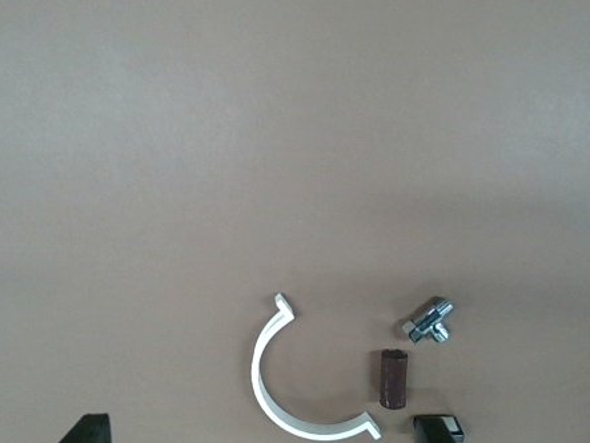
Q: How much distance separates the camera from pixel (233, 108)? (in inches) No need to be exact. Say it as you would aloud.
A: twenty-one inches
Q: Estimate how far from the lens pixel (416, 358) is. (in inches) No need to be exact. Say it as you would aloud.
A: twenty-three inches
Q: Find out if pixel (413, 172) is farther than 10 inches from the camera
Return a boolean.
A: true
